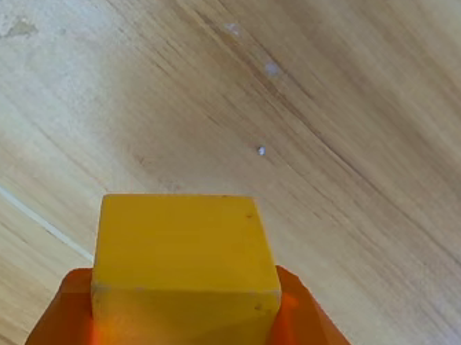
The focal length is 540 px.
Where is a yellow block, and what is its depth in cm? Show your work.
Pixel: (185, 285)
Edge pixels: (92, 303), (278, 303)
Span in pixels = 278 - 92 = 186 px
Real span ≈ 4.2 cm
Distance from the camera = focal length × real span / span in pixels = 540 × 4.2 / 186 = 12.2 cm
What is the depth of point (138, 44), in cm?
18.1
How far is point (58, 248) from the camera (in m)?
0.22
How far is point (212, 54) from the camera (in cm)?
18.2
